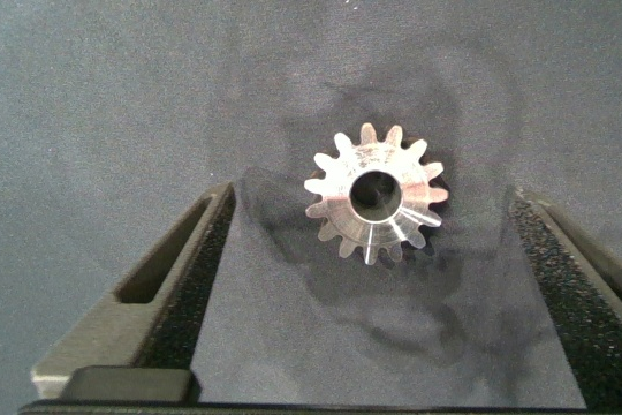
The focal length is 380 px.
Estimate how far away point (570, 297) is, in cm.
9.0
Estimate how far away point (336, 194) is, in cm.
11.7
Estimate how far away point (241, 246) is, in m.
0.142
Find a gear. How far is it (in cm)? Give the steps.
Location: (373, 189)
Edges: (361, 245), (393, 127)
Span in the image = sqrt((393 - 361)**2 + (245 - 127)**2) = 122 px
Real span ~ 3.8 cm
Distance = focal length * real span / span in the image = 380 * 3.8 / 122 = 11.8 cm
